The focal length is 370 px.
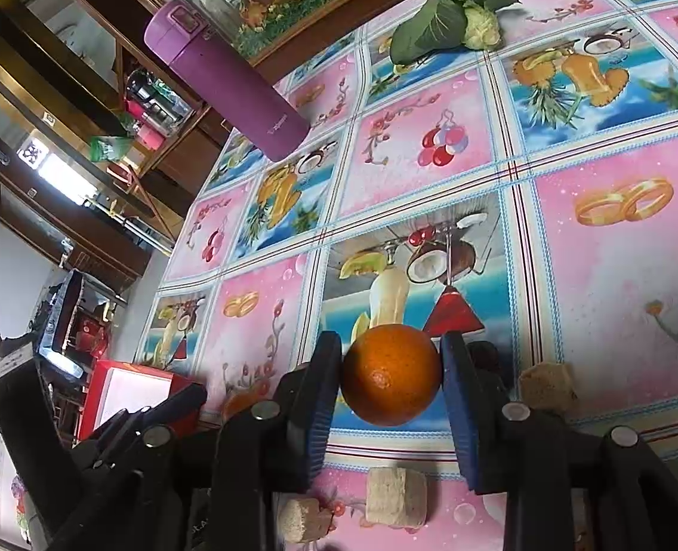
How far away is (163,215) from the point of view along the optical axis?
2.123 metres

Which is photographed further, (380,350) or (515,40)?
(515,40)

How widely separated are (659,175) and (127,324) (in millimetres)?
3860

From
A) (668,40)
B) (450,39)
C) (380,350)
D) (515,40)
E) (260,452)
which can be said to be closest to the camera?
(260,452)

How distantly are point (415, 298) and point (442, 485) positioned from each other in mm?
100

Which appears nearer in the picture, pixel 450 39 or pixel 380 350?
pixel 380 350

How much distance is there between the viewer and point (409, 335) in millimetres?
114

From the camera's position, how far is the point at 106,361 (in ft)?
1.345

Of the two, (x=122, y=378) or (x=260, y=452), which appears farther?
(x=122, y=378)

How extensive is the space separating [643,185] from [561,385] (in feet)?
0.357

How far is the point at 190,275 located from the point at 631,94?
46.4 centimetres

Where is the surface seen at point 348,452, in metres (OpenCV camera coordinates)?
(0.003, 0.093, 0.177)

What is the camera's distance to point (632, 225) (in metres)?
0.128

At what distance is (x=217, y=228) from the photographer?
439 mm

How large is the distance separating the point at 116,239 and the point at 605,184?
163.17 inches

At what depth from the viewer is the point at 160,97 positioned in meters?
1.530

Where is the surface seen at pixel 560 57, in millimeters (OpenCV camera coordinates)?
(163, -165, 204)

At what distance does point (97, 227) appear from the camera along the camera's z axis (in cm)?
324.9

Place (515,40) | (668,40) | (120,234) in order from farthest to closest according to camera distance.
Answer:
(120,234), (515,40), (668,40)

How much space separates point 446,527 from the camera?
0.126 meters

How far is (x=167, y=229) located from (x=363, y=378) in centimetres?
240.1

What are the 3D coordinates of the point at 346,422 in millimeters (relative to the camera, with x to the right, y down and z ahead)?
(2, 80, 188)

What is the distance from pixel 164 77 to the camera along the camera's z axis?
4.332 ft
